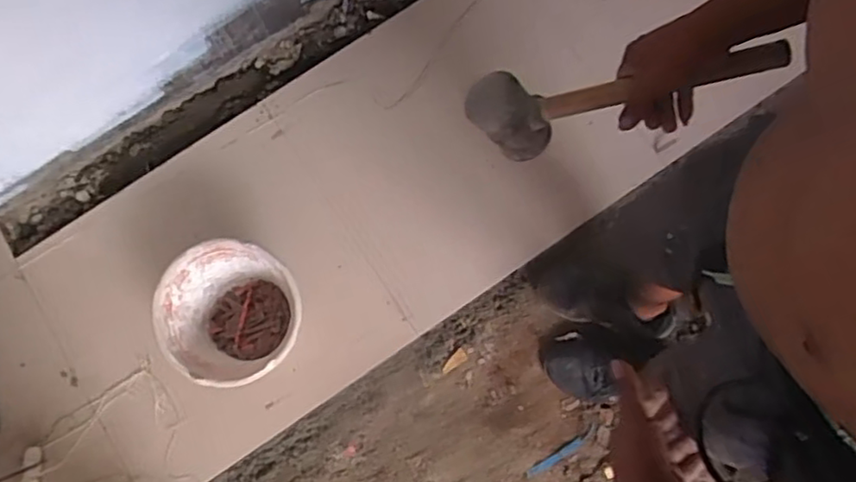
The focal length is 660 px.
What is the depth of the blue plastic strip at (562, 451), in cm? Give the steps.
Edges: (526, 477), (597, 426)
Real size ≈ 16.6 cm
Apparent size = √((597 - 526)² + (477 - 426)²) = 87 px
Distance from the camera = focal length × real size / apparent size = 660 × 16.6 / 87 = 125.9 cm
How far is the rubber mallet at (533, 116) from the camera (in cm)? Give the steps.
Edges: (465, 98), (790, 62)
Real size ≈ 34.3 cm
Apparent size = √((790 - 465)² + (98 - 62)²) = 327 px
Distance from the camera = focal length × real size / apparent size = 660 × 34.3 / 327 = 69.2 cm
